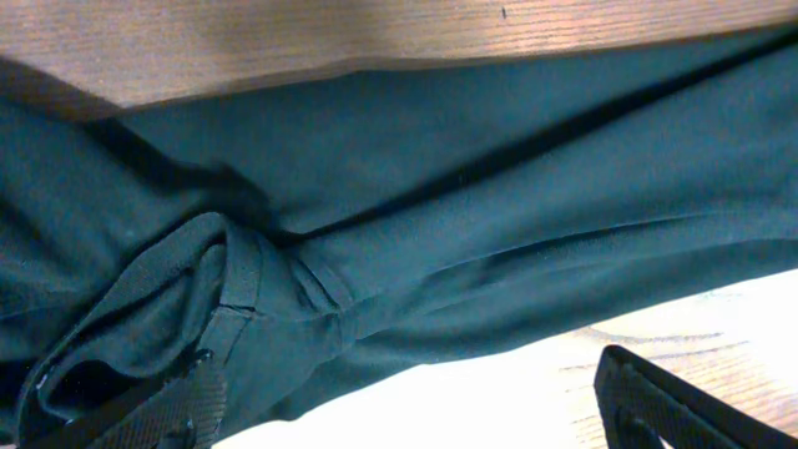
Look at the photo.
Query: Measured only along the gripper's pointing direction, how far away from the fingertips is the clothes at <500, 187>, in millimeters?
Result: ~136 millimeters.
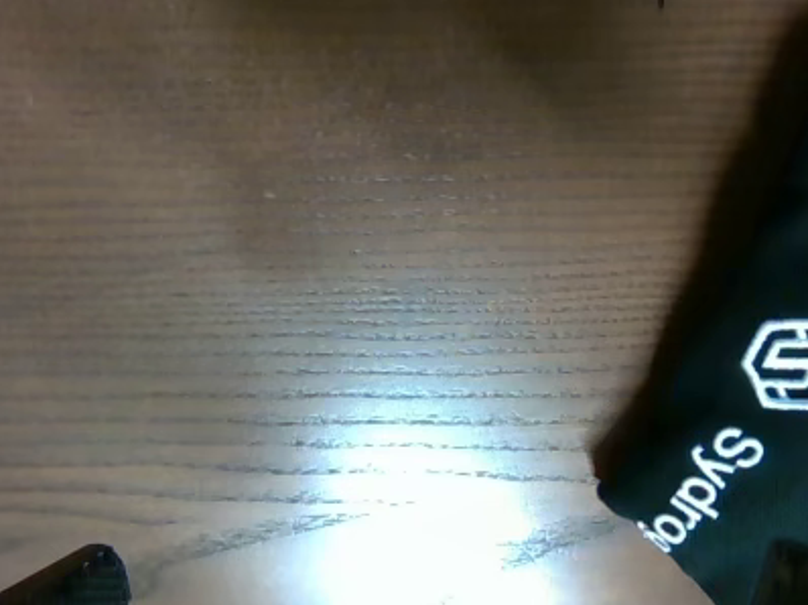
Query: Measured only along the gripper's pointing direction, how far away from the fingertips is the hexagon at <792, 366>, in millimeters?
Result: ~68 millimeters.
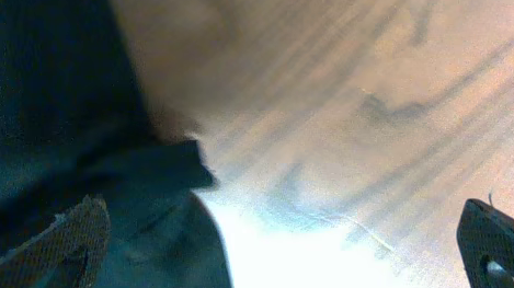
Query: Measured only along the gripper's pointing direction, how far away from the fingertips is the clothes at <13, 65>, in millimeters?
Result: ~63 millimeters.
